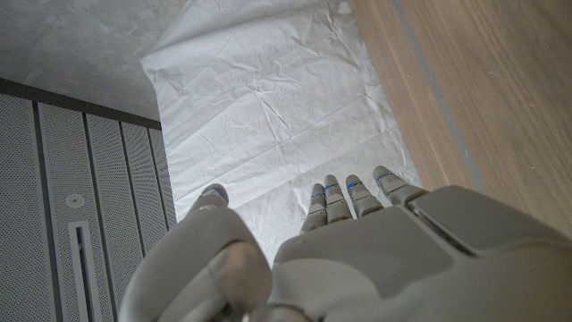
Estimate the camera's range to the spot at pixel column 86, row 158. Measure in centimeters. 119.5 cm
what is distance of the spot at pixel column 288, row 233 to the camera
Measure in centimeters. 59.9 cm
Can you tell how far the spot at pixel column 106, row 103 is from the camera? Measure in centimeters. 138.7 cm
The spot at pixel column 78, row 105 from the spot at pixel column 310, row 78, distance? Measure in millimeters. 1542 mm
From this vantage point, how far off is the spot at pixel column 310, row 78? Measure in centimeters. 61.0 cm
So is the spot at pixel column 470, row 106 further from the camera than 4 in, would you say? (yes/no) yes
